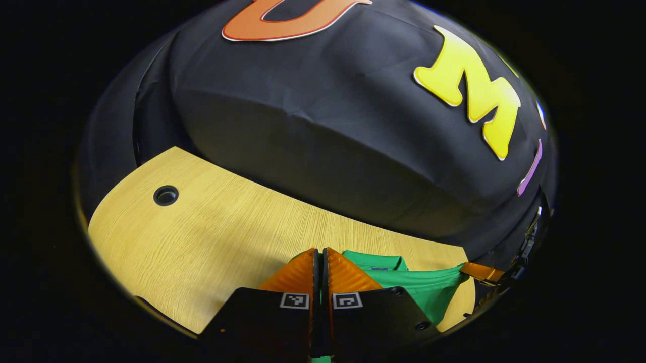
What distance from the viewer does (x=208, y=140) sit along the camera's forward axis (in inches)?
10.80

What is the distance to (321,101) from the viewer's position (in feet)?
0.704

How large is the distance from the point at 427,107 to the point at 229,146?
1.231ft

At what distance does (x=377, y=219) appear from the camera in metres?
0.356

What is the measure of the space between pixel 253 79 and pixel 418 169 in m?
0.340

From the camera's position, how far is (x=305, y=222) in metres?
0.292

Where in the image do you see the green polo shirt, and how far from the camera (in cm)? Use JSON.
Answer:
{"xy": [421, 290], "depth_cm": 19.5}

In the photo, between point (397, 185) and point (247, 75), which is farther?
point (397, 185)

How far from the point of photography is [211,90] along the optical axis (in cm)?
19.9

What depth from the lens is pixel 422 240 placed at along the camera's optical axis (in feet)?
1.220

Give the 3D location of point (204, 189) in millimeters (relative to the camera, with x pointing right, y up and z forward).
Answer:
(-225, -8, 248)

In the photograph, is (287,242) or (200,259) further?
(287,242)

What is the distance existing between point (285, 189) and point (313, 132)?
0.154 metres

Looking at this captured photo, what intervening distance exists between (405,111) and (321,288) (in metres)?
0.272

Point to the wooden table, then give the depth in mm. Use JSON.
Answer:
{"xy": [212, 242], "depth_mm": 182}

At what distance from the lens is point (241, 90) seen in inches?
8.06

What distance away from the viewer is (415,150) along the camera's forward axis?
0.237m

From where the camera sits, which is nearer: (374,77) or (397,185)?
(374,77)

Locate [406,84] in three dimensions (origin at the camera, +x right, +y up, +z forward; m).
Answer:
(0.132, 0.180, 0.180)
